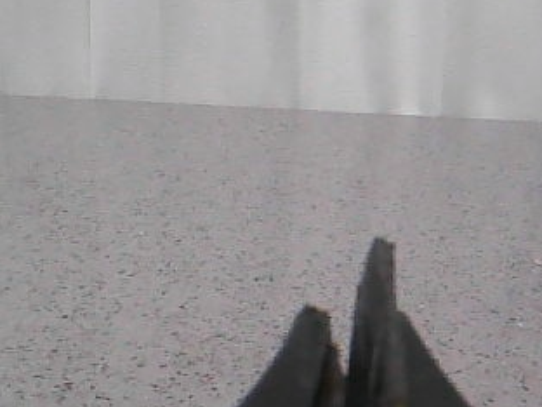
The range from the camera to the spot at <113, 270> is 425 mm.
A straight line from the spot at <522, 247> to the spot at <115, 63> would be 437 mm long.
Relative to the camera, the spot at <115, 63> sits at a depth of 767 mm.
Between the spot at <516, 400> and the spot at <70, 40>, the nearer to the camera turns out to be the spot at <516, 400>.
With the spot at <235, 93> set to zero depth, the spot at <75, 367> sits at -432 mm.
